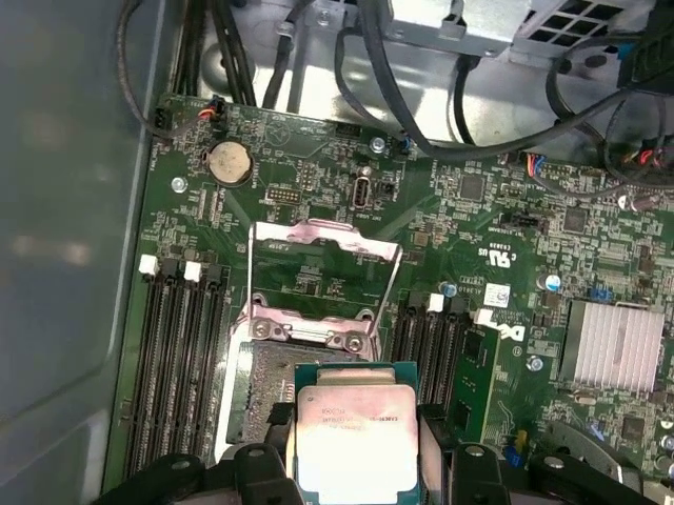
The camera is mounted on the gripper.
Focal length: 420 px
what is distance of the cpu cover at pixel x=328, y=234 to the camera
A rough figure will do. 21 cm
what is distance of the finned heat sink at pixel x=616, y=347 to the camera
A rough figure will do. 21 cm
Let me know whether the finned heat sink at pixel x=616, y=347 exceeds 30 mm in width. yes
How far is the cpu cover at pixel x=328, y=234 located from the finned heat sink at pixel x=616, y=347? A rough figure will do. 16 cm
